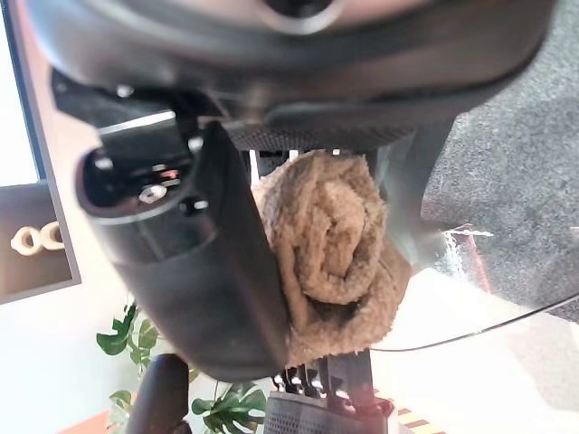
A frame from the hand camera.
Okay, the spot at (298, 350) versus the spot at (245, 297): which one's closer to the camera? Reply in plain English.
=> The spot at (245, 297) is the nearer one.
Where along the depth axis is the spot at (231, 230), counting from the camera? Reply in plain English.
=> Maybe 2.4 in.
How far from the camera would you say the spot at (556, 207) is? Reply in plain English.
=> Roughly 18.8 in.
depth of the spot at (237, 299)
Reply in plain English.
=> About 2.7 in from the camera.
